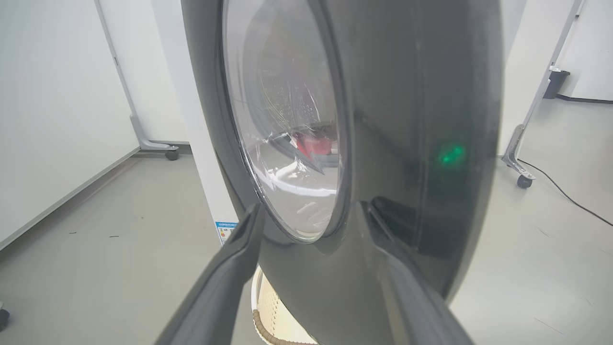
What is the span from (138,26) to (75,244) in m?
0.741

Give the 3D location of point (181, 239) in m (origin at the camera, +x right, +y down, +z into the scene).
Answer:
(-0.349, 0.156, 0.641)

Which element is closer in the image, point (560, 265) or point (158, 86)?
point (560, 265)

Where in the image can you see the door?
[406, 120]

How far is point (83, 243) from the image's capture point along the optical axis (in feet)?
1.932

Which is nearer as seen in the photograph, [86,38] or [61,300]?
[61,300]

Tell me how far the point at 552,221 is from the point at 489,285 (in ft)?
1.799

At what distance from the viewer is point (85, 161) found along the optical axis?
790mm

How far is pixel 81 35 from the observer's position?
2.340ft

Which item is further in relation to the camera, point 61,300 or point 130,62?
point 130,62

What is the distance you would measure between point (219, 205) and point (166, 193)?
0.398 metres

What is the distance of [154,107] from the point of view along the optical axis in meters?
0.957

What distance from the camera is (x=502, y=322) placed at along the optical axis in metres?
0.525

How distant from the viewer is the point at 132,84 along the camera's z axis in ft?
2.977

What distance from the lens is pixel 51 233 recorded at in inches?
23.55

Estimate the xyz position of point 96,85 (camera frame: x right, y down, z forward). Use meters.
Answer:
(-0.748, -0.345, 0.797)

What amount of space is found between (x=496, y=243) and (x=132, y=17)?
56.84 inches

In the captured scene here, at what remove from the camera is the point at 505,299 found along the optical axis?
576 mm
